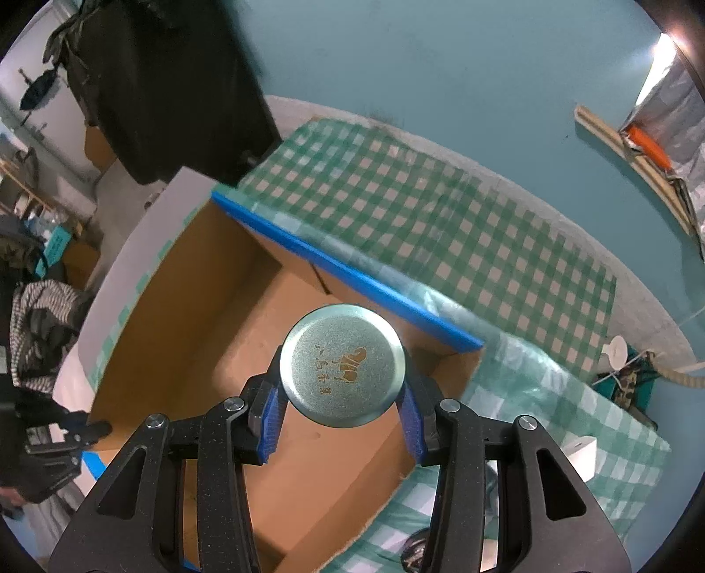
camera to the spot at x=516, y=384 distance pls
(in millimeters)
216 mm

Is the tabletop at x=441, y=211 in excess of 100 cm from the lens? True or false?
False

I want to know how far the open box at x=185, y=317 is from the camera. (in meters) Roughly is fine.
0.23 m

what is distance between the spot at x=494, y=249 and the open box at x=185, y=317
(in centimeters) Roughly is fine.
67 cm

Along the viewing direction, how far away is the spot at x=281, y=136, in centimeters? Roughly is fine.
111 cm

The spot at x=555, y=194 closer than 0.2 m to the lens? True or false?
False

